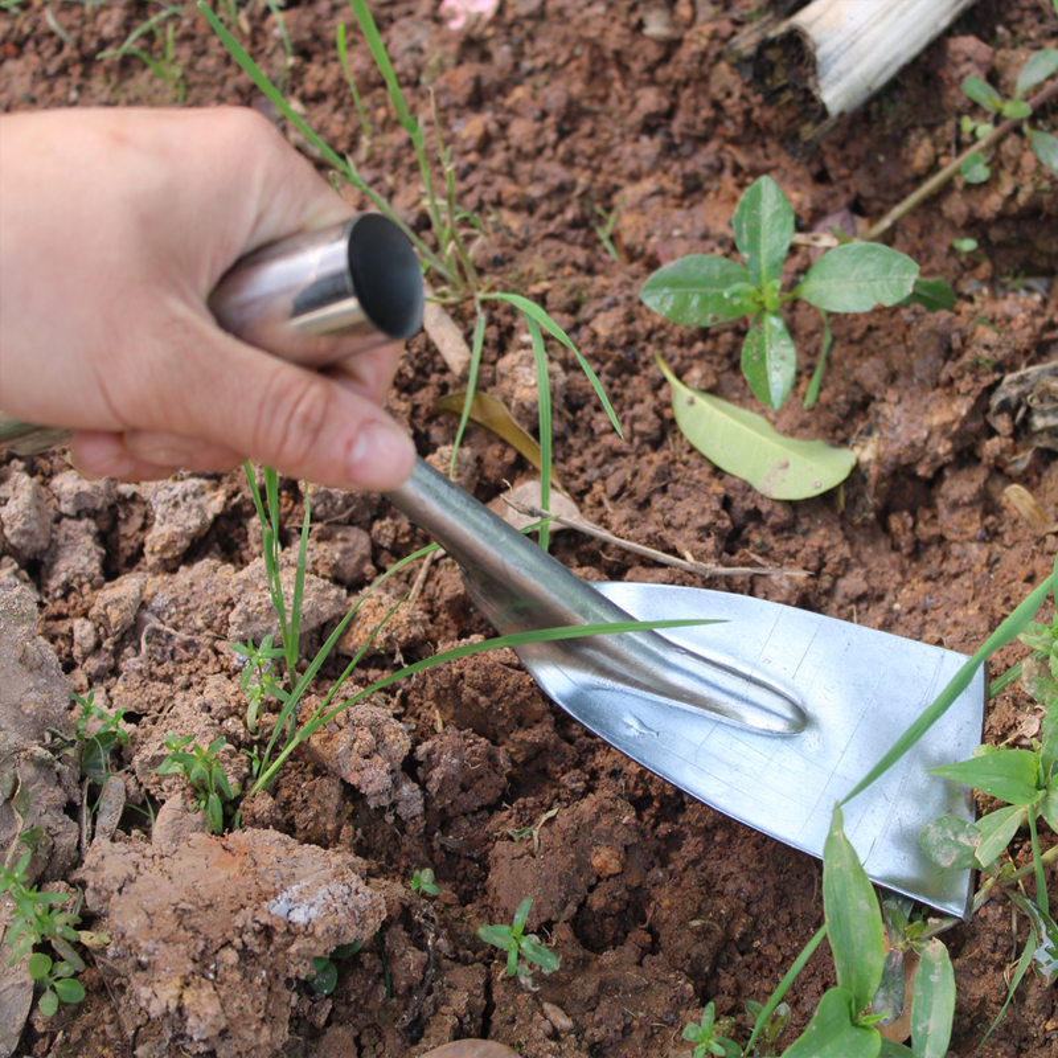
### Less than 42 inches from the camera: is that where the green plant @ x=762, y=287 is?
yes

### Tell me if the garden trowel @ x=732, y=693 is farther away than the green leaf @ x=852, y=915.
yes

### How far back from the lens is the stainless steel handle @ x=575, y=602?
16.2 inches

